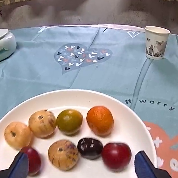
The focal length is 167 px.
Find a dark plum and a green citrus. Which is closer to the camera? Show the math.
Dark plum: pixel (89, 147), depth ≈ 21.7 cm
Green citrus: pixel (69, 122), depth ≈ 24.8 cm
Comparison: 21.7 < 24.8
Closer to the camera: dark plum
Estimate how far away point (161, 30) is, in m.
0.378
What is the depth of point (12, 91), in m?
0.369
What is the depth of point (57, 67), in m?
0.424
